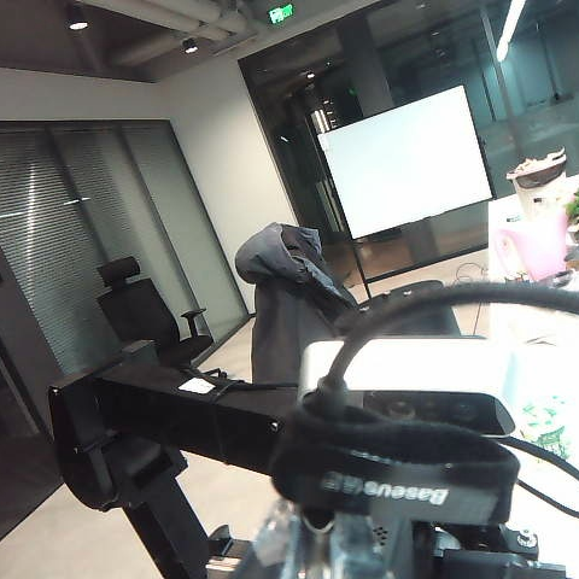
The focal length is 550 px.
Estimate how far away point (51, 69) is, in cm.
431.9
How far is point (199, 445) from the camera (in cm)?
38.0
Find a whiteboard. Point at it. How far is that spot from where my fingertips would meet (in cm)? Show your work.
Where the fingertips would meet: at (318, 501), depth ≈ 9.6 cm
Whiteboard: at (404, 165), depth ≈ 440.0 cm
Ahead = object depth - fingertip depth = 440.0 - 9.6 = 430.4 cm
Right of the fingertips ≈ 28.7 cm
Down from the fingertips ≈ -101.5 cm
Straight-line distance = sqrt(ahead^2 + right^2 + down^2) = sqrt(430.4^2 + 28.7^2 + (-101.5)^2) = 443.1 cm
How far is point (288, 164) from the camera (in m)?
5.765
